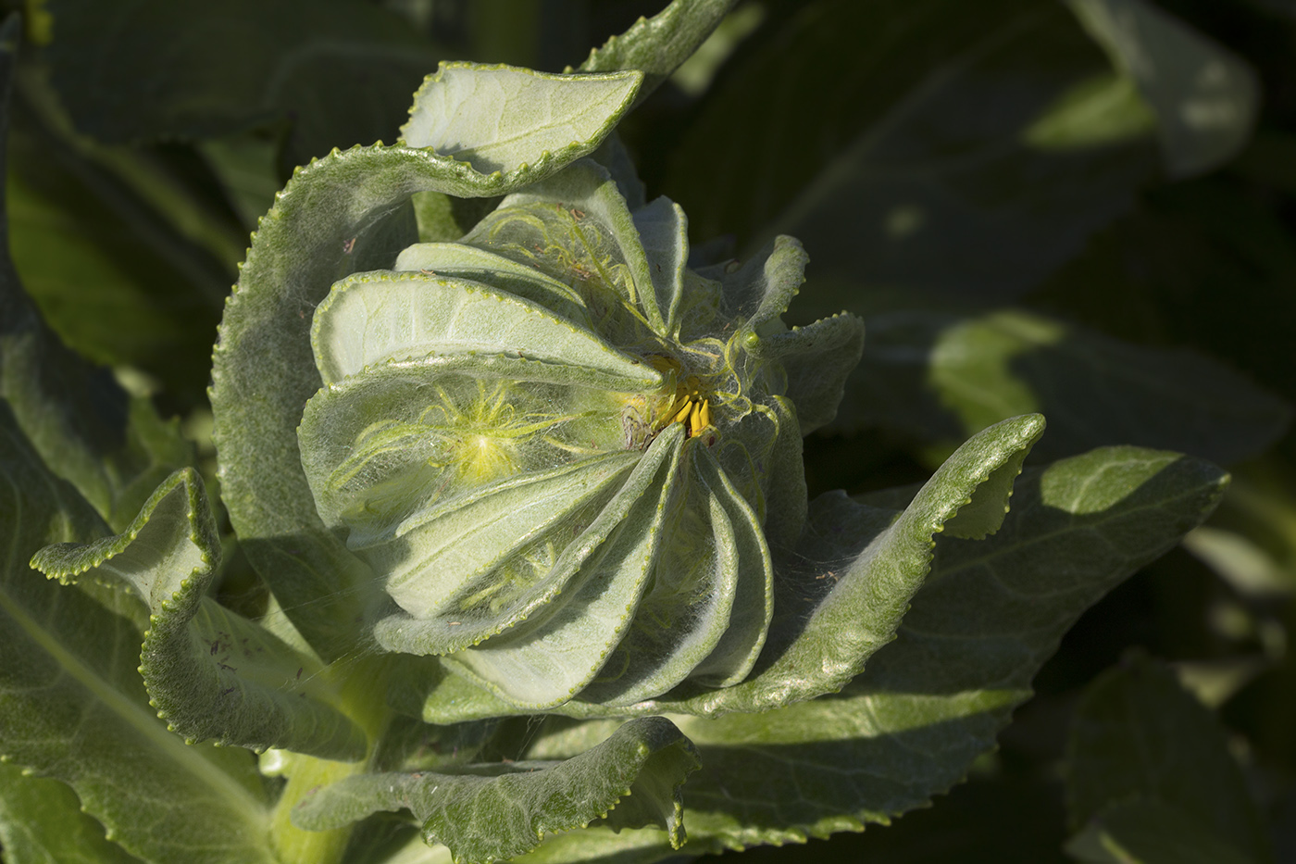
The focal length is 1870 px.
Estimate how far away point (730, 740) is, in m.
0.269
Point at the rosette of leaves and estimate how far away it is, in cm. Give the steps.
Position in the image: (570, 445)
Endpoints: (321, 379), (803, 500)
Size in the image = sqrt((803 - 321)^2 + (500 - 379)^2) = 497 px
Actual size: about 6.0 cm
Depth = focal length * actual size / size in the image = 1870 * 6.0 / 497 = 22.6 cm
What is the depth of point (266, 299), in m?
0.234
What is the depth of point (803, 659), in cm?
23.0
